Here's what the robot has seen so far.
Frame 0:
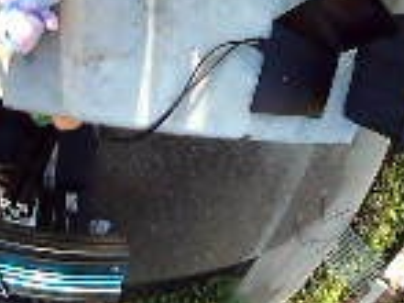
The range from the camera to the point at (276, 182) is 64.7 inches.
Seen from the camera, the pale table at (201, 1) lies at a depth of 13.5 inches.
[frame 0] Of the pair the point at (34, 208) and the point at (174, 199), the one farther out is the point at (174, 199).
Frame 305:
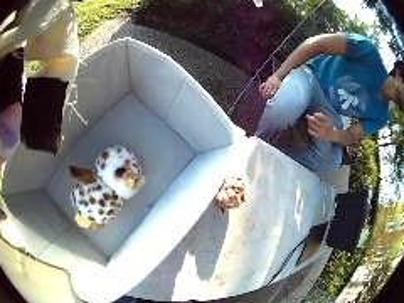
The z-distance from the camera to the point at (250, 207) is 13.8 inches.
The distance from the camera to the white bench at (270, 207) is 15.1 inches.
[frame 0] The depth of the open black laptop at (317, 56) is 21.4 inches.
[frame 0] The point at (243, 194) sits 59.3 inches from the camera.
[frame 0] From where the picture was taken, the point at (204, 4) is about 13.7 inches away.
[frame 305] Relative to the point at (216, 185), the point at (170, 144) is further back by 5.3 inches.
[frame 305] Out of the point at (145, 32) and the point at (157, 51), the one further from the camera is the point at (145, 32).
